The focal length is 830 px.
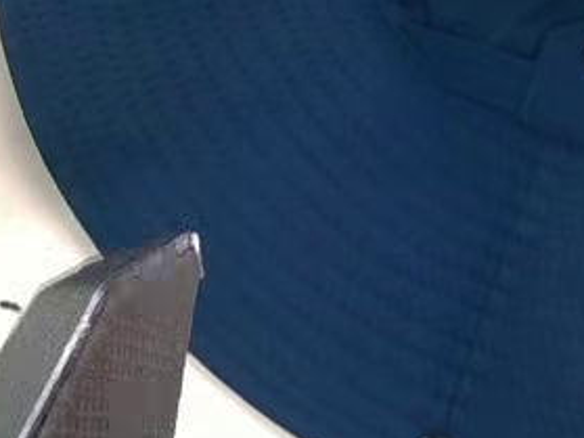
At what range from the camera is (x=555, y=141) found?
0.619 ft

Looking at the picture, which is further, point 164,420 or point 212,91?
point 212,91

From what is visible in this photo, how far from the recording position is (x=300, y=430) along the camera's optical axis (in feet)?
0.584

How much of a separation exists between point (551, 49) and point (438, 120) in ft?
0.099

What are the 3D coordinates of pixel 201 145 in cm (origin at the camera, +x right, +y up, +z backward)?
(-2.0, 1.6, -18.8)

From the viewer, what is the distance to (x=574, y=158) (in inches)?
7.44

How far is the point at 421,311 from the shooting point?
184 mm

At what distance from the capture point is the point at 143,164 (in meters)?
0.187

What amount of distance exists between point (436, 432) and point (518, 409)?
2.0cm

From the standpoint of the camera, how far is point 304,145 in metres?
0.188

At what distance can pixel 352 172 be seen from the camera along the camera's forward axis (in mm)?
188

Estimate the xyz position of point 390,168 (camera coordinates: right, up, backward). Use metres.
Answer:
(0.023, 0.012, -0.188)

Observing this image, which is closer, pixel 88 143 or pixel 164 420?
pixel 164 420

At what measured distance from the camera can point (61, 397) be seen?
67mm

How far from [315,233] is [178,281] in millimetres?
91

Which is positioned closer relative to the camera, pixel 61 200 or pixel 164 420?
pixel 164 420

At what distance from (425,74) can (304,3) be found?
3.3cm

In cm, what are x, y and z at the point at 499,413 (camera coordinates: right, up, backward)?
(4.7, -4.4, -18.3)

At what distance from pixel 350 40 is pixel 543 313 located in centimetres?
7.7

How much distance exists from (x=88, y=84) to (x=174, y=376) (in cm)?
11.4

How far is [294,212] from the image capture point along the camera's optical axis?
0.185m
